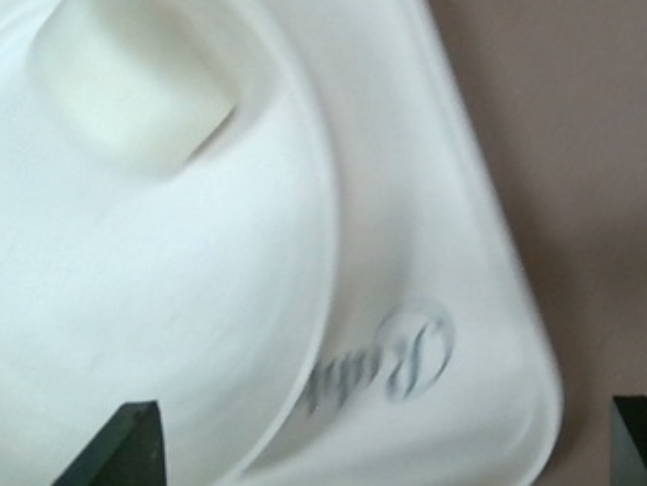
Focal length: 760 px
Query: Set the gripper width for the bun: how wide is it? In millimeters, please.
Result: 61 mm
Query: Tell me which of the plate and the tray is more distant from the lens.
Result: The plate
